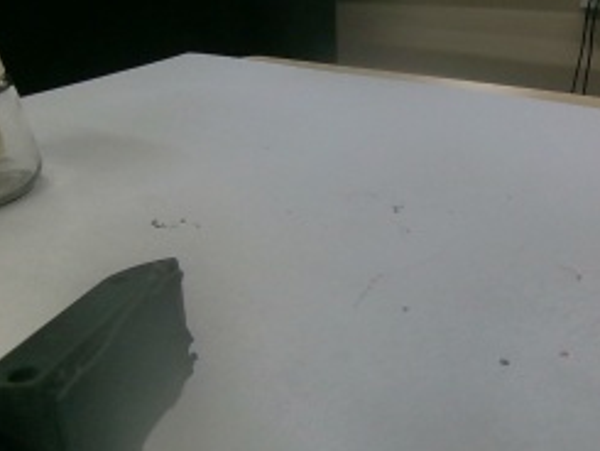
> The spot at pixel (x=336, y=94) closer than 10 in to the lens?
Nope.
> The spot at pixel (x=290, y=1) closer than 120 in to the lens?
Yep.
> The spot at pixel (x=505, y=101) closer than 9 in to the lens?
Nope.
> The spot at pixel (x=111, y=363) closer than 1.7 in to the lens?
Nope.
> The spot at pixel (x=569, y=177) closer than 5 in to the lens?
Nope.
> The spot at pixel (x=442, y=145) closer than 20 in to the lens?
Yep.
